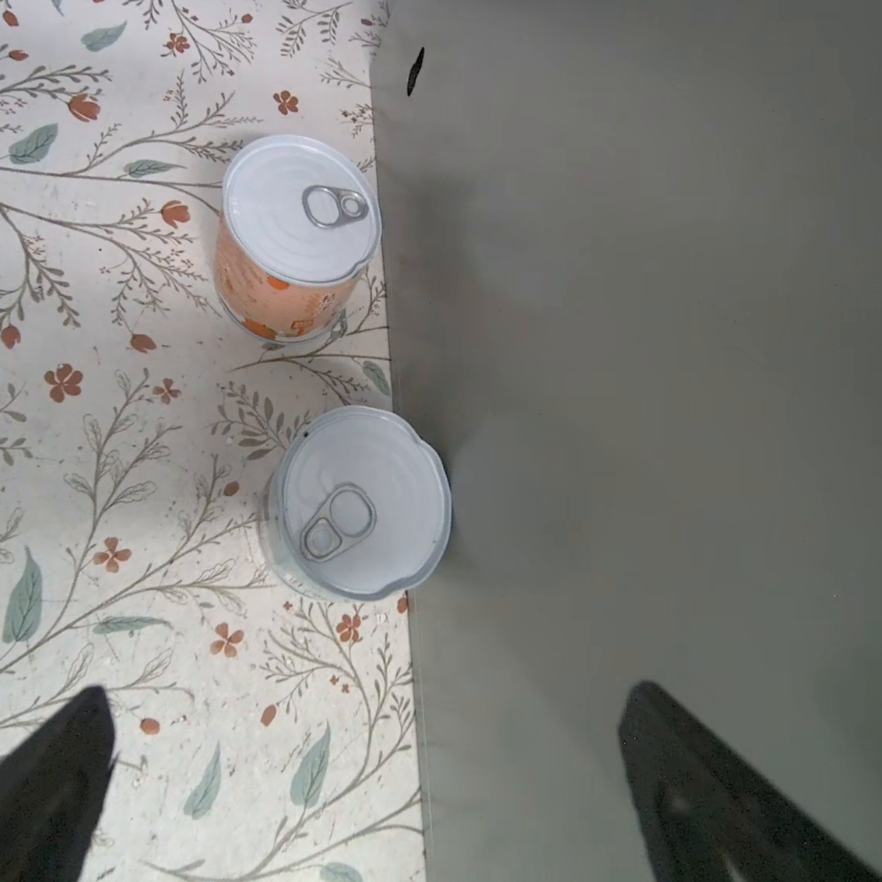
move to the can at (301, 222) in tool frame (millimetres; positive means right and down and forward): (-27, -54, 194)
